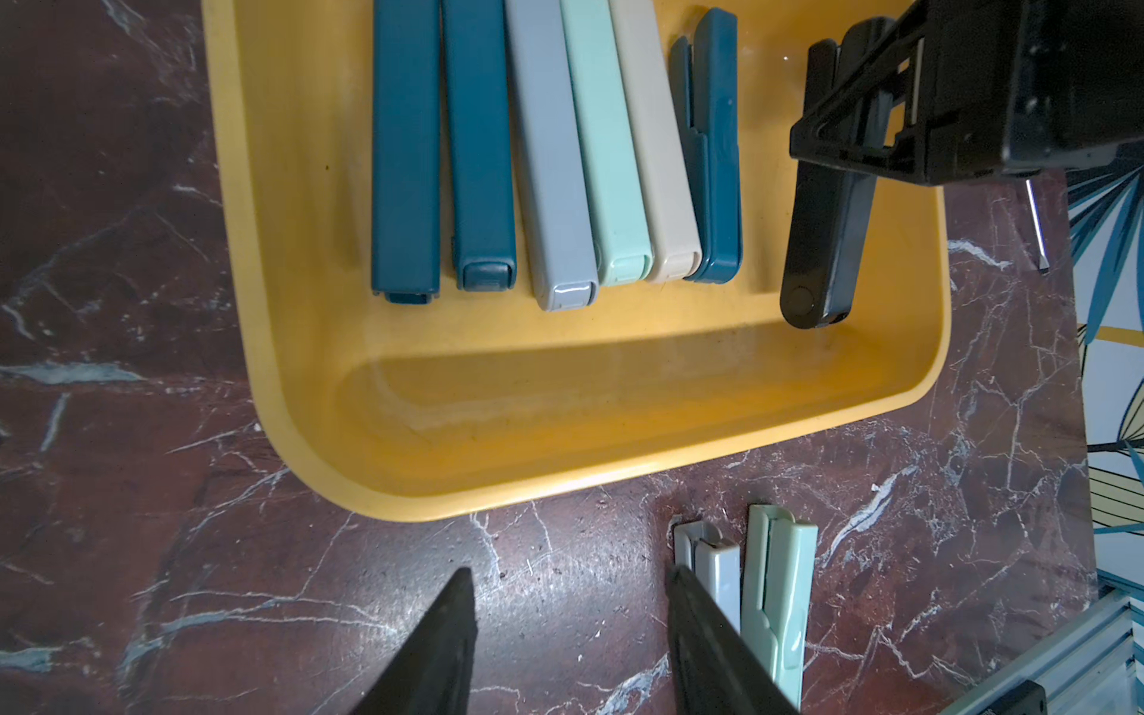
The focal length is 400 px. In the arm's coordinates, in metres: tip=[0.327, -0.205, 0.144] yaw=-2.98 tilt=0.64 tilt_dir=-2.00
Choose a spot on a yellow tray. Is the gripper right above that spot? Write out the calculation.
Yellow tray: pixel (471, 403)
Where the gripper would land: (512, 511)
Gap right in the image: about -0.005 m
Gap up in the image: about 0.033 m
Image right, in the arm's axes = (cos(yaw), sin(yaw)) = (cos(-2.98), sin(-2.98)) = (-0.987, -0.161)
Image up, in the arm's axes = (-sin(yaw), cos(yaw)) = (0.161, -0.987)
Move = gap right * image right + gap up * image up = -0.005 * (-0.987, -0.161) + 0.033 * (0.161, -0.987) = (0.010, -0.032) m
Target = tip + move = (0.327, -0.205) + (0.010, -0.032) = (0.337, -0.237) m
Length of the move = sqrt(0.010^2 + (-0.032)^2) = 0.034 m
Lined up (within 0.02 m)? 0.034 >= 0.02, so no
